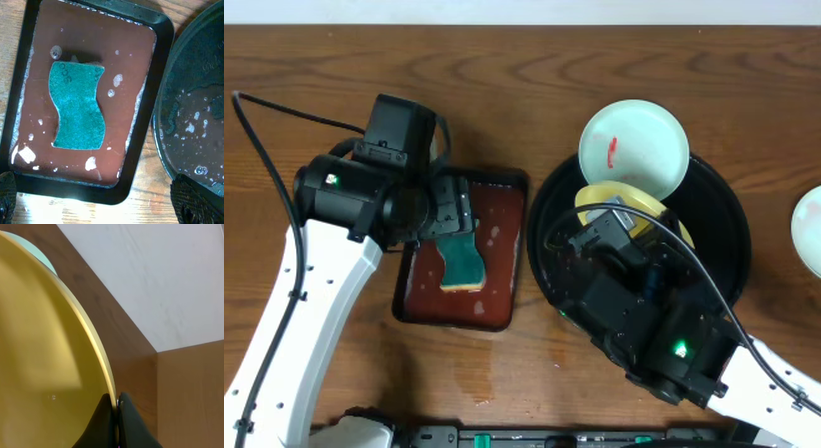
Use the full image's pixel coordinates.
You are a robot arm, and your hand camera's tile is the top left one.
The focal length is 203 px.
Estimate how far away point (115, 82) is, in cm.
29.9
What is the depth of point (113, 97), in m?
0.302
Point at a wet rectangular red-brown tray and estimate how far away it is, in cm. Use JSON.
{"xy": [18, 118], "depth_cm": 28.6}
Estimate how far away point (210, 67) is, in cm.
31.6
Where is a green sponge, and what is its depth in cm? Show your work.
Position in the image: (76, 106)
Edge pixels: (76, 62), (77, 149)
Span in the image = sqrt((77 - 76)^2 + (149 - 62)^2) = 87 px
Real span ≈ 11.6 cm
Depth = focal length * real span / span in the image = 203 * 11.6 / 87 = 27.1 cm
